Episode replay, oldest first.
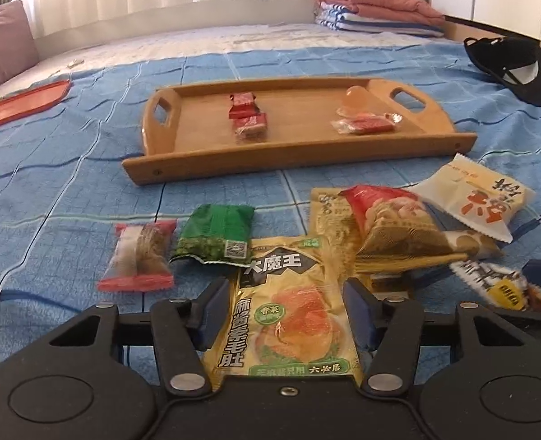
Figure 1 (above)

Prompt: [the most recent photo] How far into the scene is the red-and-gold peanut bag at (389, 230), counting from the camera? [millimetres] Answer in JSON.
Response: {"answer_mm": 180}

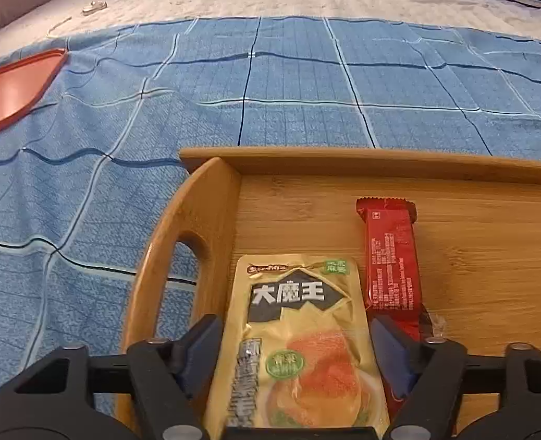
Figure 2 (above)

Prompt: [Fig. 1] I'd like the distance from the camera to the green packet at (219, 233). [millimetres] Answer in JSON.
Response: {"answer_mm": 215}

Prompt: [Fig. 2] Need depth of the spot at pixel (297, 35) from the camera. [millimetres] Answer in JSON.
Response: {"answer_mm": 508}

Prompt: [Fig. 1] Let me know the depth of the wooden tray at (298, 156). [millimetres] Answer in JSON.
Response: {"answer_mm": 309}

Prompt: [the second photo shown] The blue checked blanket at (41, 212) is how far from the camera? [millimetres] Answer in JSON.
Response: {"answer_mm": 254}

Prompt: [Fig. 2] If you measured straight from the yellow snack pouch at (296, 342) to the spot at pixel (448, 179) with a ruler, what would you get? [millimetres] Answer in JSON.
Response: {"answer_mm": 168}

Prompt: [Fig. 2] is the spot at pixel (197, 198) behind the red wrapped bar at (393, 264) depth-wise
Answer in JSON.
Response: {"answer": true}

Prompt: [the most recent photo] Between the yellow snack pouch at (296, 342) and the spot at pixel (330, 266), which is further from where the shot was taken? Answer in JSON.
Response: {"answer": "spot at pixel (330, 266)"}

